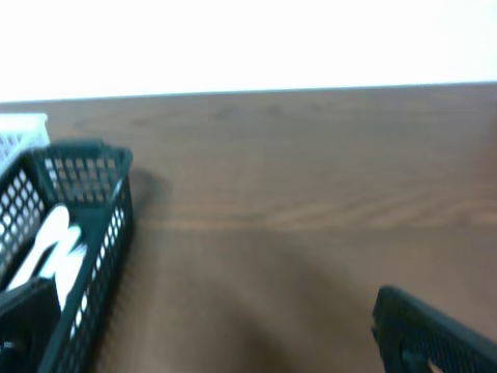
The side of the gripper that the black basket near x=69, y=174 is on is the left.
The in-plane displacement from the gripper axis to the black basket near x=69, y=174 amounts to 16.4 cm to the left and 7.5 cm down.
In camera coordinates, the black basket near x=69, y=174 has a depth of 37.8 cm.
